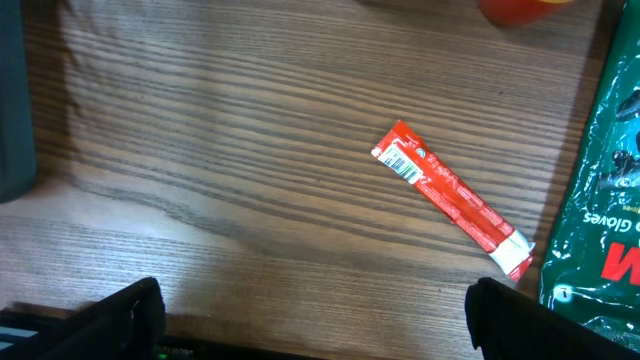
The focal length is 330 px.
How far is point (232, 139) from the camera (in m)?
0.249
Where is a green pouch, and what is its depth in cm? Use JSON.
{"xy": [590, 279], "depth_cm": 24.7}
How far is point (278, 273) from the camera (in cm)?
26.2
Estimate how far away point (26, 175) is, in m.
0.245
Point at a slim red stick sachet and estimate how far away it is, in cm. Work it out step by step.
Location: (403, 151)
Edge pixels: (385, 136), (528, 265)
Size in the image = √((528 - 385)² + (265 - 136)²) = 193 px
Actual size ≈ 14.9 cm
Distance = focal length × actual size / size in the image = 330 × 14.9 / 193 = 25.5 cm
